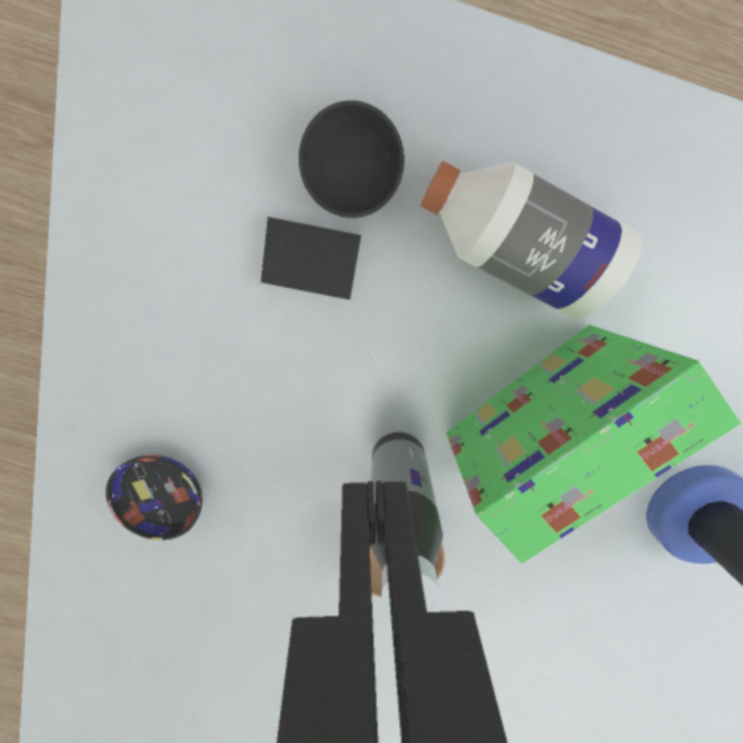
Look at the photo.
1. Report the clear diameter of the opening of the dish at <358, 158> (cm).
approximately 6.5 centimetres
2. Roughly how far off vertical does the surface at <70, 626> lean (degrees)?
approximately 90 deg
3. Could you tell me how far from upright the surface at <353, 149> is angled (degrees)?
approximately 90 deg
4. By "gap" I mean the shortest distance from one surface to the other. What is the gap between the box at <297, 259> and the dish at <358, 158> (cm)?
approximately 1.1 centimetres
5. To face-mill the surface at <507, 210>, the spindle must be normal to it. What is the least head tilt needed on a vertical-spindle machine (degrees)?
approximately 1 deg
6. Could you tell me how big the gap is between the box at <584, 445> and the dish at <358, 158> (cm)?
approximately 17.1 centimetres
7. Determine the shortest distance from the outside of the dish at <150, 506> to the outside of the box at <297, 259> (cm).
approximately 17.3 centimetres
